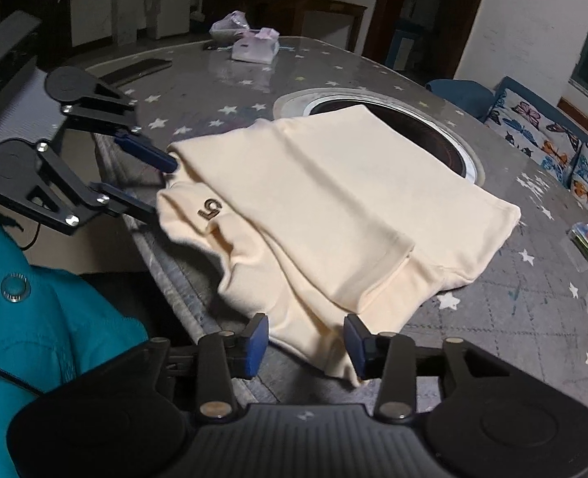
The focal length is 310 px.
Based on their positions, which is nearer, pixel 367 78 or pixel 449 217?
pixel 449 217

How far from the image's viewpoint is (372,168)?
12.70 inches

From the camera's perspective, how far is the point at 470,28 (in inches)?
60.62

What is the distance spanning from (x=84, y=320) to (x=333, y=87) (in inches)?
20.35

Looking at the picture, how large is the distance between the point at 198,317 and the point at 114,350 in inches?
2.94

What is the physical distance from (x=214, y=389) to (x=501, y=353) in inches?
9.01

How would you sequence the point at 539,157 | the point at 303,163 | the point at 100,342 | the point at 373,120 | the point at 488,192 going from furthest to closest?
the point at 539,157
the point at 373,120
the point at 488,192
the point at 303,163
the point at 100,342

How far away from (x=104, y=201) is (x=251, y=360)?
16.0 centimetres

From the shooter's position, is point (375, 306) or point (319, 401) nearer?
point (319, 401)

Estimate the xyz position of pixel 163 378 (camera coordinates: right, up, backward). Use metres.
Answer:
(-0.036, -0.037, -0.071)

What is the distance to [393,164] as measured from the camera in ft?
1.11

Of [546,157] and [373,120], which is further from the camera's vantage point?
[546,157]

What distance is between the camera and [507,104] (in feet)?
4.73

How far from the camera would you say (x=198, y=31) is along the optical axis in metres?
3.60

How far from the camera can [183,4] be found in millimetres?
3128

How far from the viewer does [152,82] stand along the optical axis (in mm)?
439

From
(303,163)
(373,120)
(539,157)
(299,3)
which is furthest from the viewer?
(299,3)

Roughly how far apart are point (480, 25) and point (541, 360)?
2.35 meters

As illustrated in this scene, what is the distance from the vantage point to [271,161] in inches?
10.92

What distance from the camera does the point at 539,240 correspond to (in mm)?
303

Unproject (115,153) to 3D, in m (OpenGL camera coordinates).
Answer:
(-0.202, 0.097, -0.294)

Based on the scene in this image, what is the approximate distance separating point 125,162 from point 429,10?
447.0cm

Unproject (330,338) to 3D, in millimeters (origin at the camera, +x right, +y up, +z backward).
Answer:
(22, -60, -176)
